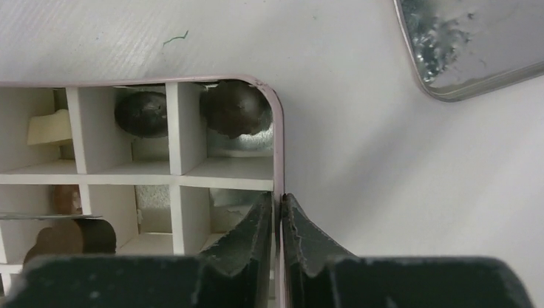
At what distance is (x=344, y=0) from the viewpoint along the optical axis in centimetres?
19.0

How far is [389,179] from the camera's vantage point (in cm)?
20.6

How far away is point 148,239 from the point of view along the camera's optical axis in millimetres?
193

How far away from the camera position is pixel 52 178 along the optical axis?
6.08 inches

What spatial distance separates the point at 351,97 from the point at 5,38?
21.0 centimetres

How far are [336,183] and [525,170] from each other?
126 millimetres

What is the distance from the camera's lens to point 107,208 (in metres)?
0.17

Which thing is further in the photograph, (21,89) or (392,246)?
(392,246)

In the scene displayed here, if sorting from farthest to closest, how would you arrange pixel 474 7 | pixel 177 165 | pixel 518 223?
pixel 518 223, pixel 474 7, pixel 177 165

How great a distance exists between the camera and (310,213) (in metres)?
0.21

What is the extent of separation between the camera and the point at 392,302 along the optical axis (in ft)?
0.10

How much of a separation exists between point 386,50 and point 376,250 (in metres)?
0.13

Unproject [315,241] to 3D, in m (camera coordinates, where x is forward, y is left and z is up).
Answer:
(0.087, -0.012, -0.024)

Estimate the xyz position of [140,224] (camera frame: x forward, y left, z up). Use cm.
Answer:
(20.0, 8.3, -4.5)

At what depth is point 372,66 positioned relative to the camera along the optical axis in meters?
0.20

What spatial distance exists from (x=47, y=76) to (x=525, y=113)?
0.982ft

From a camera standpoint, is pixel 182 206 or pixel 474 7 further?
pixel 474 7
